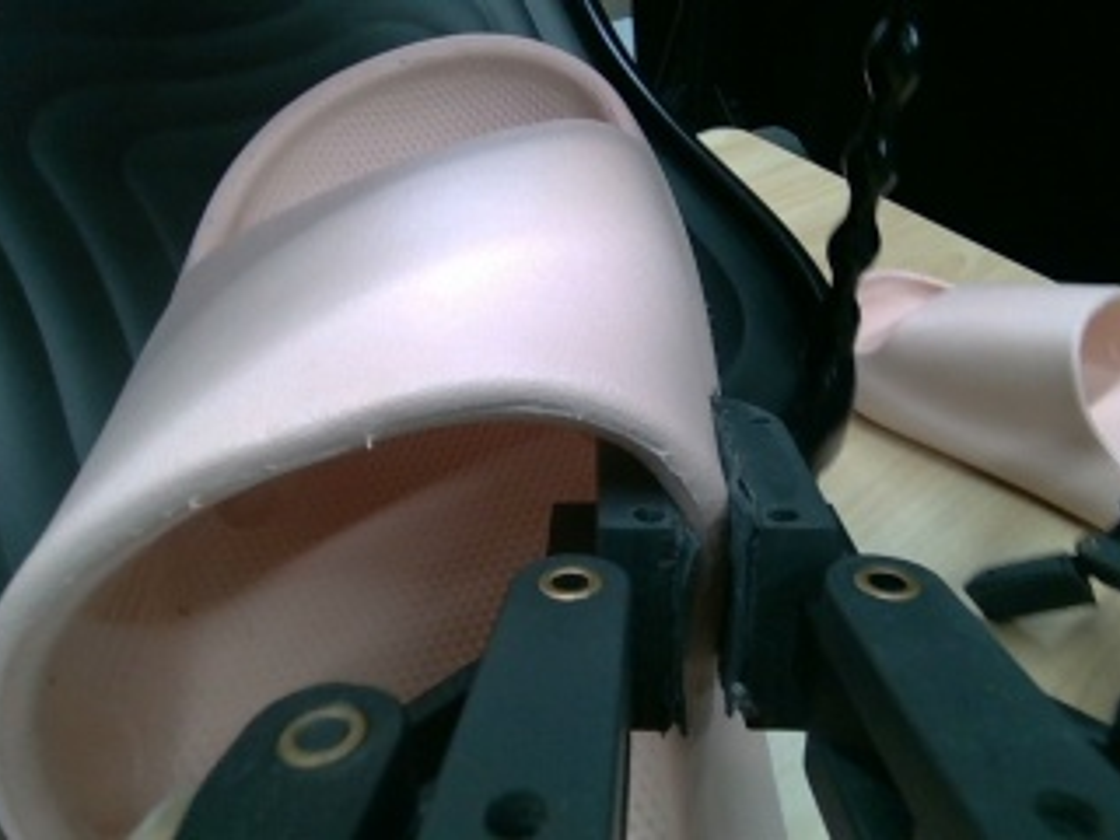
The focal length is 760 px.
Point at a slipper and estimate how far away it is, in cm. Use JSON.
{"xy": [1016, 376], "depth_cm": 32.5}
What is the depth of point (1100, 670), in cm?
28.8
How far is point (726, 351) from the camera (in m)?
0.27
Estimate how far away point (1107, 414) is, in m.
0.34
